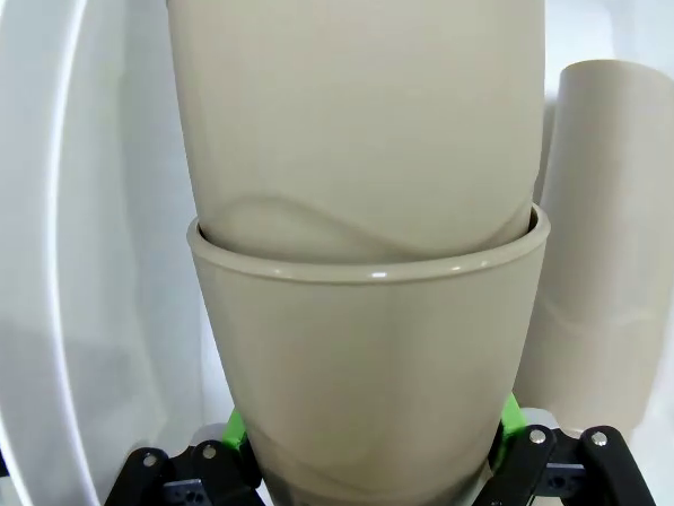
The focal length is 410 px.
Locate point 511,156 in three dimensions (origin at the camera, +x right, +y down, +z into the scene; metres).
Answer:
(0.028, -0.016, 0.061)

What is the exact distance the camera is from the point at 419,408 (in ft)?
0.233

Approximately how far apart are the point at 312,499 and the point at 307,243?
0.220 feet

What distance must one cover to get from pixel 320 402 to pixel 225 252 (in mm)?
32

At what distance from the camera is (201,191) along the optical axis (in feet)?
0.223

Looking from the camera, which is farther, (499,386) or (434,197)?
(499,386)

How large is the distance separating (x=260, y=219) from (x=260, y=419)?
4.6cm

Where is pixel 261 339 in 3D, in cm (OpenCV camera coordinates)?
(-1.3, 1.5, 7.0)

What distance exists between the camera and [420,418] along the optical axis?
7.2 cm

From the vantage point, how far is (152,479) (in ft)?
0.262

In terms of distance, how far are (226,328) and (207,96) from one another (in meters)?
0.042

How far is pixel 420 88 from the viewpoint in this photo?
52 mm

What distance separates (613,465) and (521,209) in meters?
0.067

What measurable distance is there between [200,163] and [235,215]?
1.1 centimetres

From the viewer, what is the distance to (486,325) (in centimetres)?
6.8

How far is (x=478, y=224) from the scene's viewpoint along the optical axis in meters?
0.063

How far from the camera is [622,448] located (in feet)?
0.247

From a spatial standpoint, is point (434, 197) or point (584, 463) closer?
point (434, 197)

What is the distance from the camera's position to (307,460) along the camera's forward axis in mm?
81

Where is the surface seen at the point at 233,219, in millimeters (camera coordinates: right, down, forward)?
(-17, -5, 65)
